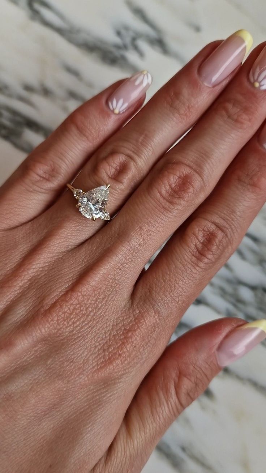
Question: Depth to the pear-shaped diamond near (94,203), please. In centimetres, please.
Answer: 21.4

